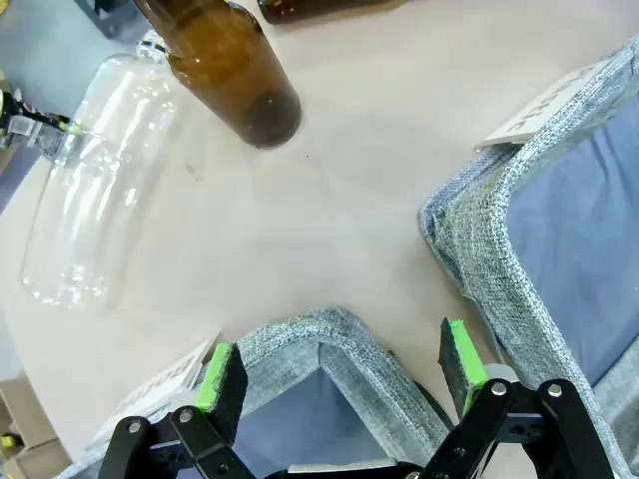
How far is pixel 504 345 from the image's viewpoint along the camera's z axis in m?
0.175

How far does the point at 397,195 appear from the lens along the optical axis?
0.815ft

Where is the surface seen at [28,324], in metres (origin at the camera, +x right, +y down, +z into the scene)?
(-0.324, 0.088, 0.300)

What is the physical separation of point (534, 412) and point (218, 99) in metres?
0.204

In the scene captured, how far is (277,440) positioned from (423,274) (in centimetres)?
16.3

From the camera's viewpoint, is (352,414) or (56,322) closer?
(352,414)

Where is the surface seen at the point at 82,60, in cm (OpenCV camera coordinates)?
(-128.0, -99.1, 145.9)

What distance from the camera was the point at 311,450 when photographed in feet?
0.782

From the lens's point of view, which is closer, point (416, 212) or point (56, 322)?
point (416, 212)

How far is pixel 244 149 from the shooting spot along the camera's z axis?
0.271 m

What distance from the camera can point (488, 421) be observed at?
7.6 cm

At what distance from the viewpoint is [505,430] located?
8.6 cm

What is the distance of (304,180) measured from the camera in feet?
0.856

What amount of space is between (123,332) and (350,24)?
0.329 m

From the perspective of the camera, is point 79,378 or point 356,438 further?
point 79,378

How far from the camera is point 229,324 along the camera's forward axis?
0.260 meters

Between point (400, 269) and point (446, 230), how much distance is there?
0.052 meters
